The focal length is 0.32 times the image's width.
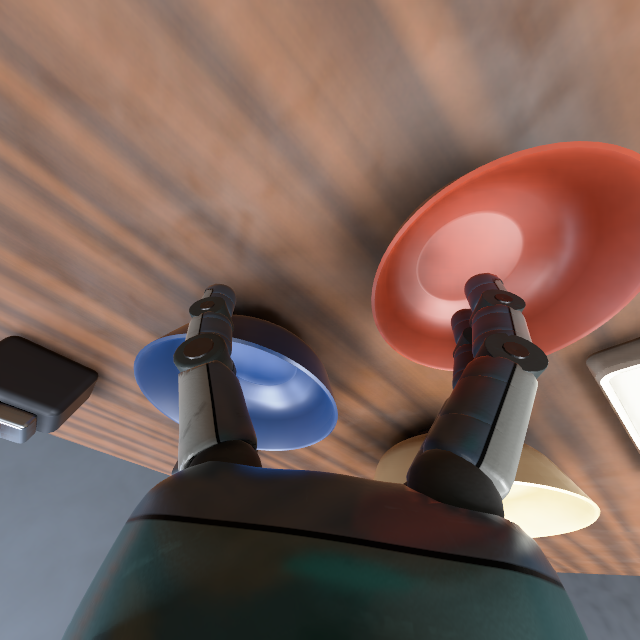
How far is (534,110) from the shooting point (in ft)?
0.313

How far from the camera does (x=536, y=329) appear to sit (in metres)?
0.128

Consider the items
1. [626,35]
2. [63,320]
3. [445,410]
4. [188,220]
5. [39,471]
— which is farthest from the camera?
[39,471]

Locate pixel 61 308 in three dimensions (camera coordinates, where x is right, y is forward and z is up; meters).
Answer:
(-0.229, 0.204, 0.010)

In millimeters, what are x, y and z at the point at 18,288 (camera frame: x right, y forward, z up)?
(-254, 195, 27)

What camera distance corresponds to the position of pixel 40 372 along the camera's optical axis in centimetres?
23.0

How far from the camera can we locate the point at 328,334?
188 mm

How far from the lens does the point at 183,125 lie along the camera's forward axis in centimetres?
11.2

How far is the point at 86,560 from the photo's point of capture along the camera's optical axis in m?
1.502

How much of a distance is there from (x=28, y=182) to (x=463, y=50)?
0.234m

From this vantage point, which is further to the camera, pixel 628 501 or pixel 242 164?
pixel 628 501

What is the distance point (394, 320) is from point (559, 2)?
0.129m

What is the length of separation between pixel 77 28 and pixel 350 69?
11.4 cm

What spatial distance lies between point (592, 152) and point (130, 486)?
2.702m

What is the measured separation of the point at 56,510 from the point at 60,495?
0.082 meters

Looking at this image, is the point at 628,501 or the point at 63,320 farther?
the point at 628,501

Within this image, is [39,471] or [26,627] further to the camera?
[39,471]

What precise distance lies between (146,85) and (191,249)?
7.7 centimetres

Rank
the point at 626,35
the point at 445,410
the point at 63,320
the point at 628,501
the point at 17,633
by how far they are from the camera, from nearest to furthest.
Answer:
1. the point at 445,410
2. the point at 626,35
3. the point at 63,320
4. the point at 628,501
5. the point at 17,633

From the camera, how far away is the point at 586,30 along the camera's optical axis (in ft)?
0.268

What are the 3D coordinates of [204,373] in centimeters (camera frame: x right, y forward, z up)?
(-3.6, 7.2, -1.7)

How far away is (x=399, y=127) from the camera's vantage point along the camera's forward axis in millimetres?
104

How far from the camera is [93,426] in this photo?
0.374 metres
